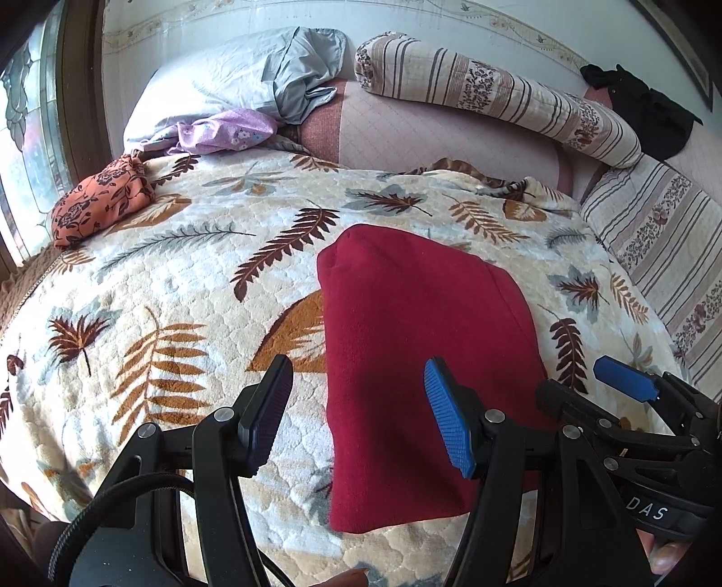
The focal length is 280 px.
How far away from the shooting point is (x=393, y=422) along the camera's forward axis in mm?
143

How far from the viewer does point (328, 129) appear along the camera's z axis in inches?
21.73

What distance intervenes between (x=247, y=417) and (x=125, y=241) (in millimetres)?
423

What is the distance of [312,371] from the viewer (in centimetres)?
22.6

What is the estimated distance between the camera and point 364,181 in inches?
19.99

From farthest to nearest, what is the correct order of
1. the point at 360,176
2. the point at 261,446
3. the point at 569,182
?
the point at 569,182
the point at 360,176
the point at 261,446

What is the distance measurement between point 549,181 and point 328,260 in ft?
2.390

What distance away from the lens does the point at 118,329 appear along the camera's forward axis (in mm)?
212

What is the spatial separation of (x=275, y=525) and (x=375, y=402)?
11.3cm

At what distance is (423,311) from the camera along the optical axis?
204mm

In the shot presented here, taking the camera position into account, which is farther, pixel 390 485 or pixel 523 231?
pixel 523 231

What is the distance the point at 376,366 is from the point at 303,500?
108 mm

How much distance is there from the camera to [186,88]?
0.484 m

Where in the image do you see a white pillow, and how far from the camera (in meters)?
[213,95], 0.484 meters

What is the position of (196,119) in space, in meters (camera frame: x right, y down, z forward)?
(-0.386, -0.422, 0.485)

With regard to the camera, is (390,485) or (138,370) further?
(138,370)

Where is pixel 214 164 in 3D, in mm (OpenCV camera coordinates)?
(-308, -283, 494)

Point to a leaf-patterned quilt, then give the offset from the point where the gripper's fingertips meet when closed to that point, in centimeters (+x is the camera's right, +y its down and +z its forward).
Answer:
(158,294), offset (-22.4, -3.7, 12.6)

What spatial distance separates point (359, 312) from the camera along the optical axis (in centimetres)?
19.2
